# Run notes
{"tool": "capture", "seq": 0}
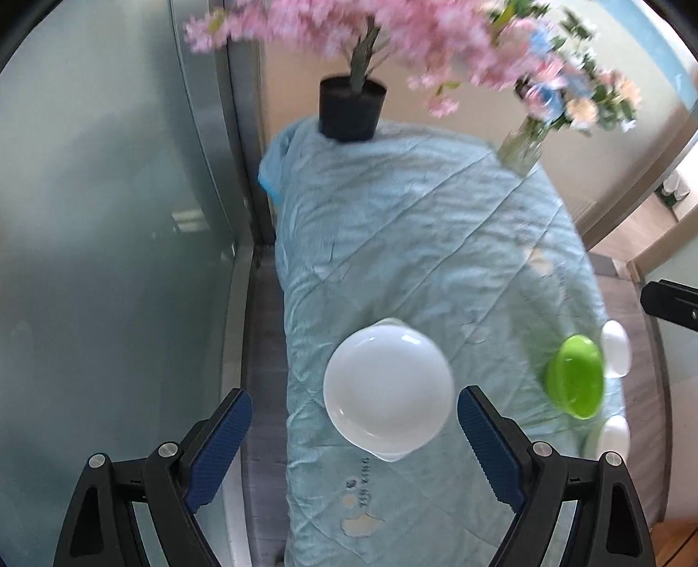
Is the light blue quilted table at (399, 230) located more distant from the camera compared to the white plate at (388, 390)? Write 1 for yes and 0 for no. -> 1
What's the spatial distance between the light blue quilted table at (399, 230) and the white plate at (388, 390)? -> 9.4in
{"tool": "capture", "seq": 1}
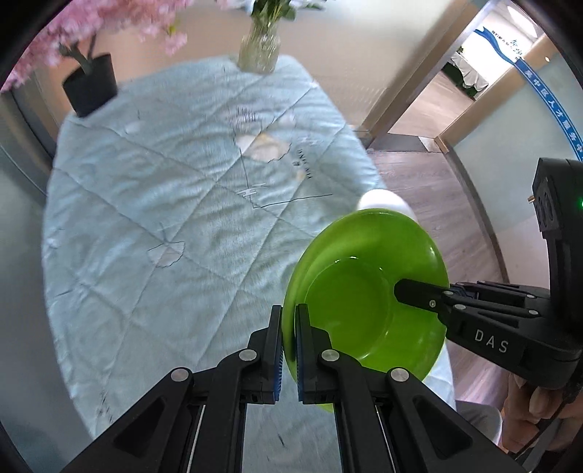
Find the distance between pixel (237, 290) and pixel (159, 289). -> 3.9in
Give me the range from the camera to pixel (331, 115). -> 15.5in
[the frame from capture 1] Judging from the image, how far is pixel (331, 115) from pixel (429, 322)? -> 16.5in
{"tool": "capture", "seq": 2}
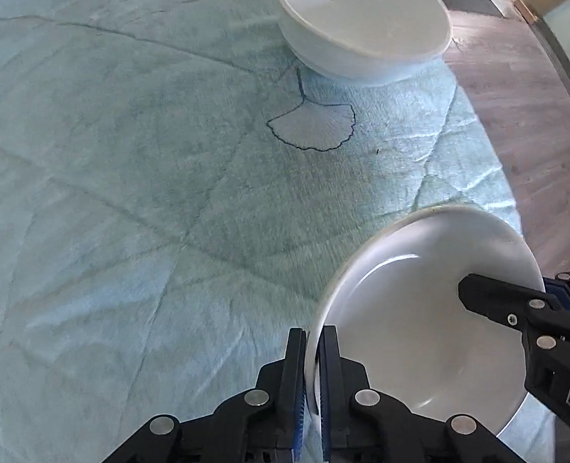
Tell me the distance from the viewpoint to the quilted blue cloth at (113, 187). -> 6.2in
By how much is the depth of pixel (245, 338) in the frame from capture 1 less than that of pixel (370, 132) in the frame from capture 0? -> 10.7in
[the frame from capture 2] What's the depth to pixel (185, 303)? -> 6.0in
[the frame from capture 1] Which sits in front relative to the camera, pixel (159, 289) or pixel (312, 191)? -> pixel (159, 289)
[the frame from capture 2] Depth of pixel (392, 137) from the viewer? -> 6.7in
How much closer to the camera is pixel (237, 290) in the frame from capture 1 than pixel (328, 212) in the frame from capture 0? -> 6.8in
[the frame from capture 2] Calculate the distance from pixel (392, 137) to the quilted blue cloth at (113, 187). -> 6.5in
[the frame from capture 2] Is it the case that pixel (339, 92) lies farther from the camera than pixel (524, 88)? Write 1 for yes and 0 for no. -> 0
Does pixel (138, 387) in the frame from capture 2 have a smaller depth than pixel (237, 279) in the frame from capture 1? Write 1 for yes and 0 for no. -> 1
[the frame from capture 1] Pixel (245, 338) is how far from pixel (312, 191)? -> 8.9in
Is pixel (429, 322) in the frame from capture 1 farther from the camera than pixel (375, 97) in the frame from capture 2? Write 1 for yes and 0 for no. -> 0
